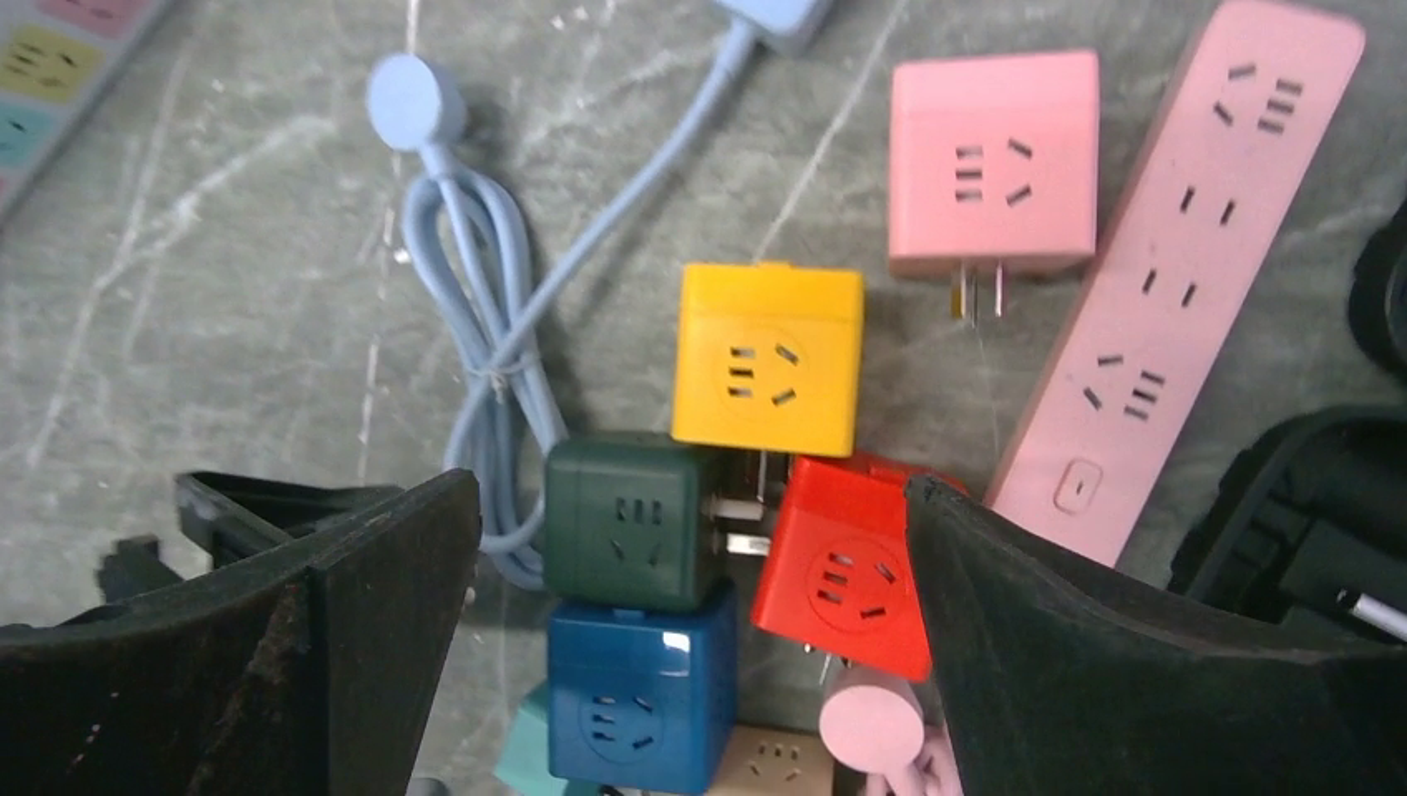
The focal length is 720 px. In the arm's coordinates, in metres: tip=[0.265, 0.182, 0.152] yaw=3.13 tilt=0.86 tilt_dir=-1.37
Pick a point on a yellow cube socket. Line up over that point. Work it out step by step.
Yellow cube socket: pixel (769, 314)
Going straight down, the gripper lands at: (762, 443)
Offset right in the picture: about 0.002 m
Offset up in the picture: about 0.041 m
Picture right, in the arm's axes = (cos(yaw), sin(yaw)) = (cos(3.13), sin(3.13)) = (-1.000, 0.012)
Picture up, in the arm's axes = (-sin(yaw), cos(yaw)) = (-0.012, -1.000)
Move = offset right * picture right + offset up * picture up = 0.002 * (-1.000, 0.012) + 0.041 * (-0.012, -1.000) = (-0.002, -0.041) m
New position = tip + move = (0.265, 0.182) + (-0.002, -0.041) = (0.263, 0.141) m
Distance to move = sqrt((-0.002)^2 + (-0.041)^2) = 0.041 m
Lined up already (within 0.02 m)? 0.041 >= 0.02, so no
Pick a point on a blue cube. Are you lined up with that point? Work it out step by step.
Blue cube: pixel (642, 667)
Going straight down, the gripper lands at: (762, 443)
Offset right in the picture: about -0.041 m
Offset up in the picture: about -0.077 m
Picture right, in the arm's axes = (cos(yaw), sin(yaw)) = (cos(3.13), sin(3.13)) = (-1.000, 0.012)
Picture up, in the arm's axes = (-sin(yaw), cos(yaw)) = (-0.012, -1.000)
Move = offset right * picture right + offset up * picture up = -0.041 * (-1.000, 0.012) + (-0.077) * (-0.012, -1.000) = (0.042, 0.077) m
New position = tip + move = (0.265, 0.182) + (0.042, 0.077) = (0.307, 0.259) m
Distance to move = sqrt(0.042^2 + 0.077^2) = 0.088 m
Lined up (within 0.02 m)? 0.088 >= 0.02, so no
